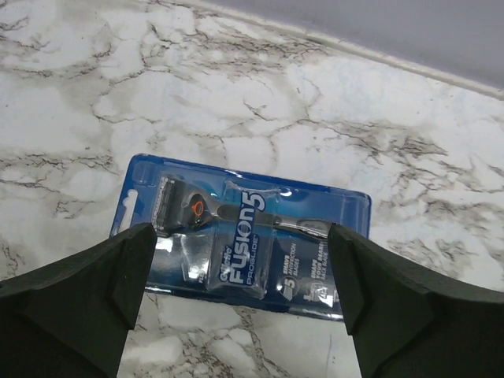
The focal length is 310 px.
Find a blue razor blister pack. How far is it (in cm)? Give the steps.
Position in the image: (242, 235)
Edge pixels: (227, 303), (250, 173)
Span in pixels = sqrt((250 - 227)^2 + (303 - 173)^2) = 132 px
Actual span: about 10.2 cm
Distance = focal length * actual span / span in pixels = 310 * 10.2 / 132 = 24.0 cm
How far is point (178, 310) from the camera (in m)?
0.226
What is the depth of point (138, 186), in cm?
24.4
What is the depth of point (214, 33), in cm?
28.2
